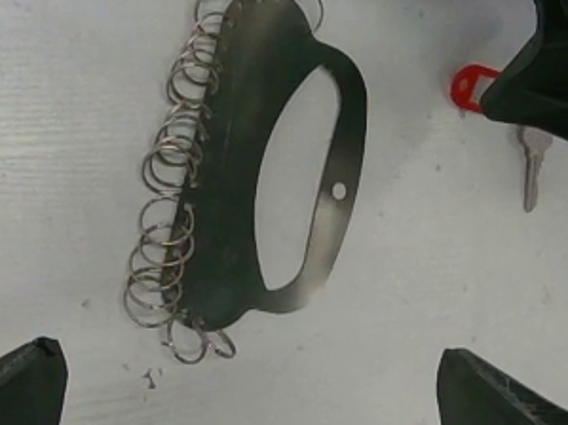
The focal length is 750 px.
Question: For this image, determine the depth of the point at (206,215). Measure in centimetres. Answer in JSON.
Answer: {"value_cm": 32.3}

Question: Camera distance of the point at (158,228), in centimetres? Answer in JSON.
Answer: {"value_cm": 31.5}

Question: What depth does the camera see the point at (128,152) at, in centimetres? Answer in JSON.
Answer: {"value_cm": 31.2}

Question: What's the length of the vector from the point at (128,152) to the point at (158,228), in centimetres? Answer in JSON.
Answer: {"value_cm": 3.4}

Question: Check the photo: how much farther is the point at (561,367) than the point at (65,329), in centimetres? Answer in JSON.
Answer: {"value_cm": 10.3}

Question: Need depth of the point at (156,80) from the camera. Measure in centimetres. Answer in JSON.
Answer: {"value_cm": 31.8}

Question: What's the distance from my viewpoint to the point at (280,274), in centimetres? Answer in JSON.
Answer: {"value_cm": 33.7}

